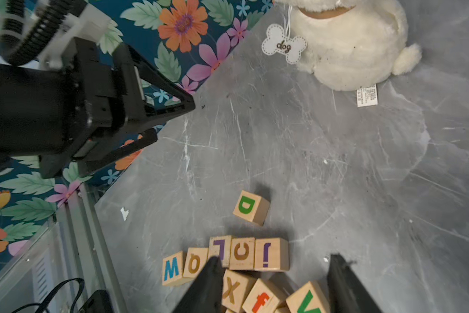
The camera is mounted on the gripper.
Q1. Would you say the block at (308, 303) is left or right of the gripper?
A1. right

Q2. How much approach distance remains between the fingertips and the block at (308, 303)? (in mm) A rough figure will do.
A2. 67

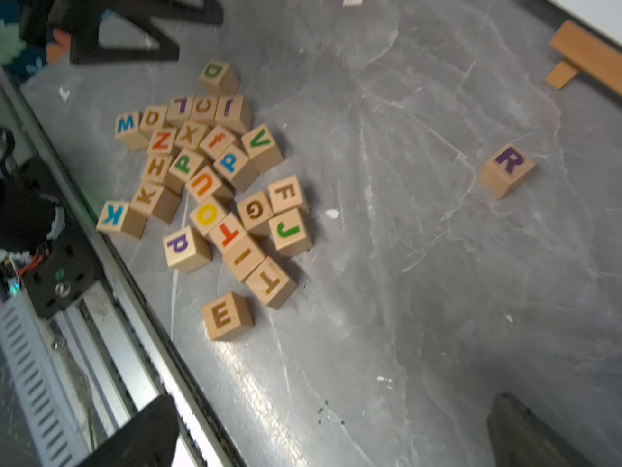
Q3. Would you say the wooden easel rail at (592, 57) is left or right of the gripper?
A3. right

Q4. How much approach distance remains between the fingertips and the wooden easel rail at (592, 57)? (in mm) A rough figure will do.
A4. 243

